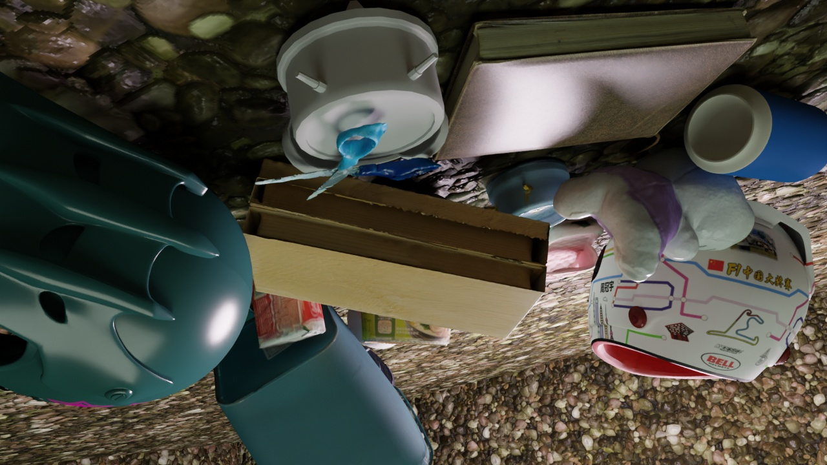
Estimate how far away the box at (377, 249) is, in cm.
53.3
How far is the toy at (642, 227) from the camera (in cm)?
58.3
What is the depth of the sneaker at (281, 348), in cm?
88.4
